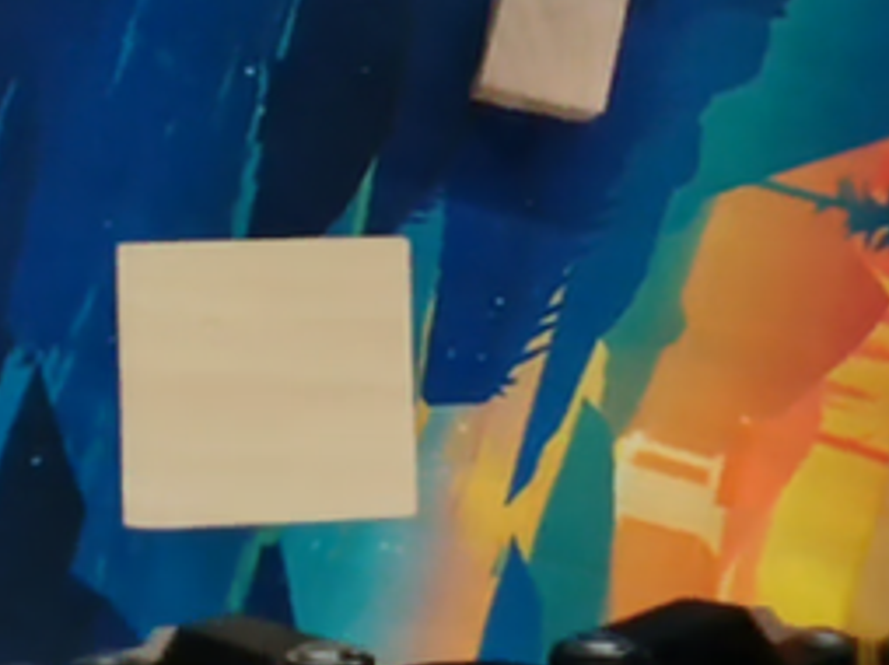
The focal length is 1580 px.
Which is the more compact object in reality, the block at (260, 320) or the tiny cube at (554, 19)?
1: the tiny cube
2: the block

1

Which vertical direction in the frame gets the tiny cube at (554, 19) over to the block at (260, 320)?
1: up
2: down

2

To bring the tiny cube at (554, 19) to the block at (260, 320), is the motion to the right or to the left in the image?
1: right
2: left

2

